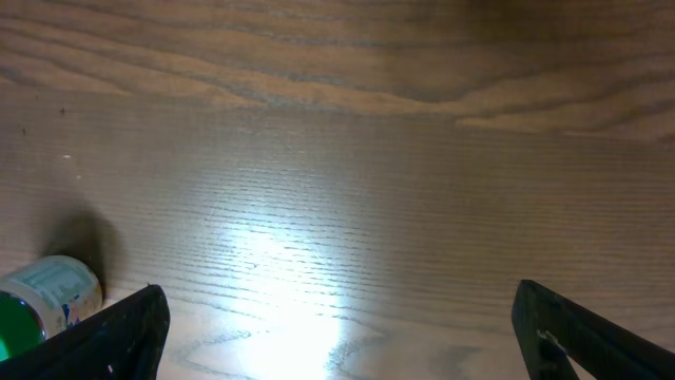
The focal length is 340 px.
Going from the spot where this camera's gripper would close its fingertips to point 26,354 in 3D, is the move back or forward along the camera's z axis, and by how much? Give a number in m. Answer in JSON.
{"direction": "back", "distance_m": 0.033}

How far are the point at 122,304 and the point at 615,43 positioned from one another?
1.025 feet

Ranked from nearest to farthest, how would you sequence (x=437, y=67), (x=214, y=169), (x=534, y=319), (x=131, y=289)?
(x=534, y=319) → (x=437, y=67) → (x=214, y=169) → (x=131, y=289)

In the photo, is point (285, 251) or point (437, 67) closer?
point (437, 67)

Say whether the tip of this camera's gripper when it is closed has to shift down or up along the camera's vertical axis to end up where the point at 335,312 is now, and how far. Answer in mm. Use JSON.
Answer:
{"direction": "down", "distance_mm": 69}

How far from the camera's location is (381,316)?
284 millimetres

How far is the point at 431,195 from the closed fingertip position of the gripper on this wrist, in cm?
18.4

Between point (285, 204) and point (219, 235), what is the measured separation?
61 millimetres

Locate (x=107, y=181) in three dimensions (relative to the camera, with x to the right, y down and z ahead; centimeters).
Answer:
(-18.3, -0.6, 27.3)

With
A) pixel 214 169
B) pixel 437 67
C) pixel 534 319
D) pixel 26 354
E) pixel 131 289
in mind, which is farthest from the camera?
pixel 131 289

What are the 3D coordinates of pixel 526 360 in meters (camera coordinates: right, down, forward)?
(0.049, 0.044, 0.086)

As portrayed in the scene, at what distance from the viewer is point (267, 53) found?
24.6cm

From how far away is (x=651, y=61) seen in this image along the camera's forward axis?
0.763ft

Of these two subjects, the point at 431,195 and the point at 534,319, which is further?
the point at 431,195

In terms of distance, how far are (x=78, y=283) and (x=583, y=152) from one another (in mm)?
398

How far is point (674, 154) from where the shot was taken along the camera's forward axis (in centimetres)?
24.4

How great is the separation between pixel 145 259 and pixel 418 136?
0.243 meters

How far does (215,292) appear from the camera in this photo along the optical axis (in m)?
0.288

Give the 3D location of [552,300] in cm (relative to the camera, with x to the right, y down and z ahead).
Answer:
(5.0, 2.6, 7.8)

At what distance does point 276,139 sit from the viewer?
10.17 inches

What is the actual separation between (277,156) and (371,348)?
180mm

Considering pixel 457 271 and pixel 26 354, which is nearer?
pixel 26 354

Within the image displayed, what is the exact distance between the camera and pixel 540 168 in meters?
0.251

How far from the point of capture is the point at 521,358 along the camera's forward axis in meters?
0.284

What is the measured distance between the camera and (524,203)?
257 millimetres

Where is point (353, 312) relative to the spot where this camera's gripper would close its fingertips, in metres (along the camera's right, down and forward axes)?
(0.016, 0.069, 0.190)

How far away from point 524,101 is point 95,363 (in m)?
0.271
